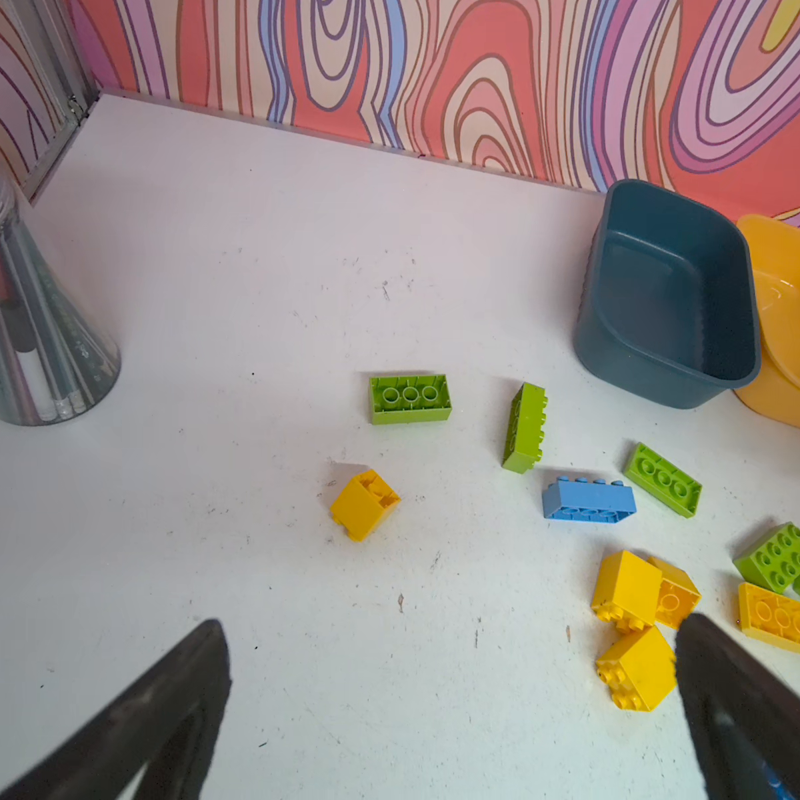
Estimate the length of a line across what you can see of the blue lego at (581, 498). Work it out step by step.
Physical size: about 7.1 cm
Endpoints: (542, 496), (635, 503)
Apparent size = sqrt((635 - 542)^2 + (503 - 496)^2) = 93 px
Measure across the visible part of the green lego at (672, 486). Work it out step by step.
Physical size: about 6.7 cm
Endpoints: (630, 458), (697, 503)
Apparent size = sqrt((697 - 630)^2 + (503 - 458)^2) = 81 px
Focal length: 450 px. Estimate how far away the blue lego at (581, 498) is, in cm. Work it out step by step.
Distance from the camera = focal length * physical size / apparent size = 450 * 7.1 / 93 = 34.4 cm
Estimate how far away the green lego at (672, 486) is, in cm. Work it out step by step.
Distance from the camera = focal length * physical size / apparent size = 450 * 6.7 / 81 = 37.2 cm
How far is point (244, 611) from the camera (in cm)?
28.3
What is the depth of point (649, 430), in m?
0.43
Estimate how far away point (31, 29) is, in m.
0.44
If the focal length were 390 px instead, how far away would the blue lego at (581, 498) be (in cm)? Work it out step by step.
Distance from the camera = focal length * physical size / apparent size = 390 * 7.1 / 93 = 29.8 cm
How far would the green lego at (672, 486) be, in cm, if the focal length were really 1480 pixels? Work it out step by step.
Distance from the camera = focal length * physical size / apparent size = 1480 * 6.7 / 81 = 122.4 cm
